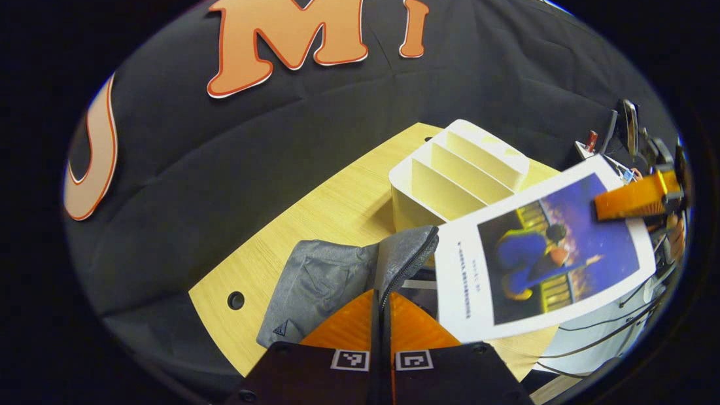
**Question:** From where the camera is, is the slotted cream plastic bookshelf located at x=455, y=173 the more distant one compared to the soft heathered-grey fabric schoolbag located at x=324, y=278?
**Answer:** yes

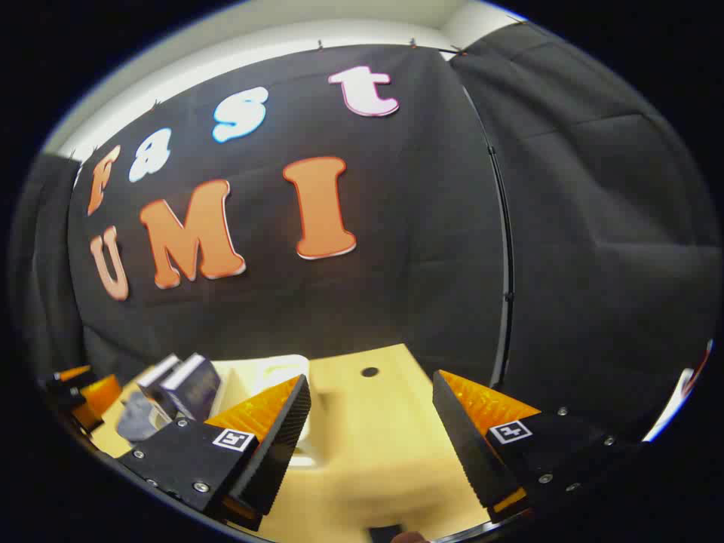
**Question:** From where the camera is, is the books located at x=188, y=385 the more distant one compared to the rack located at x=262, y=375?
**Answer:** no

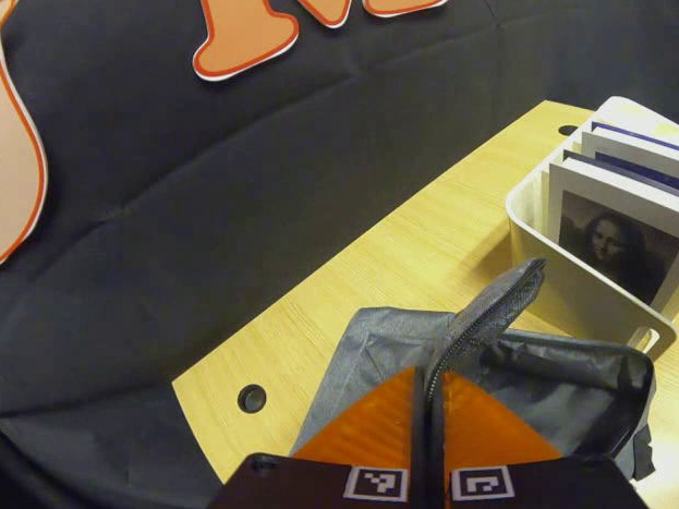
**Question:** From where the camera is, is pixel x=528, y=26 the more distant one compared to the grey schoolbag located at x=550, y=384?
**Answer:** yes

